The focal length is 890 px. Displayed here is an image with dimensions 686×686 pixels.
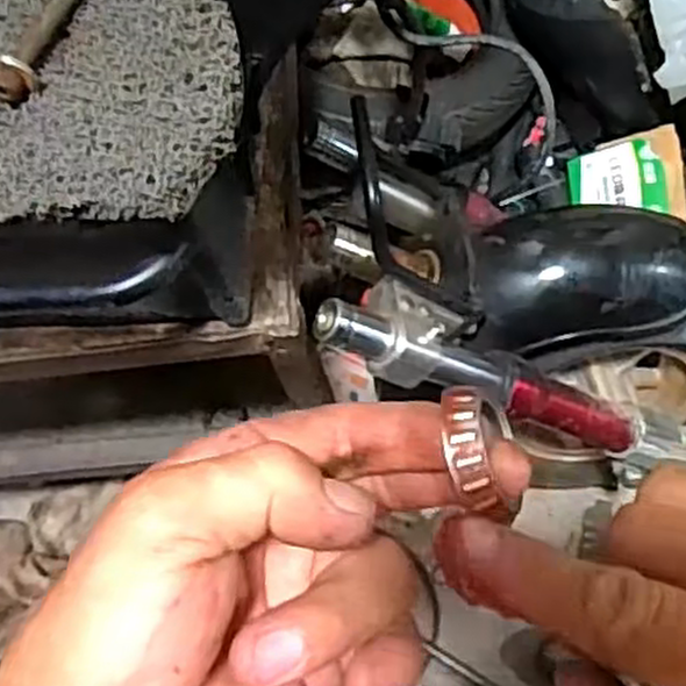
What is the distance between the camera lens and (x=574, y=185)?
918 millimetres

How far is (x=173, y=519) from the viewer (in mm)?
235

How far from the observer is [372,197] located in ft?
1.666

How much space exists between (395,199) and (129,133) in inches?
11.65

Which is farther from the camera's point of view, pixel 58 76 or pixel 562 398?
pixel 562 398

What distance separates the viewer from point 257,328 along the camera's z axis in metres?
0.515

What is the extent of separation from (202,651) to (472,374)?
1.171ft

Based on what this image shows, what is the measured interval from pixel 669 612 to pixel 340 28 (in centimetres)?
83.0

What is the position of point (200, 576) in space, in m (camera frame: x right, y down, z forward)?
(-0.035, 0.057, 0.236)

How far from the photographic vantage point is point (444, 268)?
61.6cm

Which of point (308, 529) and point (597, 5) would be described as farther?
point (597, 5)

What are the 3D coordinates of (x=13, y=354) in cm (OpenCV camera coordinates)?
(-18.6, 0.4, 52.1)

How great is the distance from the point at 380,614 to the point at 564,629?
0.055 metres

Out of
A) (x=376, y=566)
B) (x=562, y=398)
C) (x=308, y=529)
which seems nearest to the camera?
(x=308, y=529)

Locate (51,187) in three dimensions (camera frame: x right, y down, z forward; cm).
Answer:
(-11.4, -6.2, 34.9)

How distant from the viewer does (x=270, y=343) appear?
52.3 cm

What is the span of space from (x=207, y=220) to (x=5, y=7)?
0.132 m

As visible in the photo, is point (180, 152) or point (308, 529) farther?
point (180, 152)

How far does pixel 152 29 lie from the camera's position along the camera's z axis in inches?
14.41

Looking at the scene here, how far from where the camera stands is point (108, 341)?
0.520 metres

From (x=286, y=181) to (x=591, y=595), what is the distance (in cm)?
38.1

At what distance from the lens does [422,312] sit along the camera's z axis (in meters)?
0.559

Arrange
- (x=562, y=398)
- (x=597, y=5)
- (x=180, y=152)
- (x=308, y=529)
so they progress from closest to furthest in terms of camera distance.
(x=308, y=529), (x=180, y=152), (x=562, y=398), (x=597, y=5)
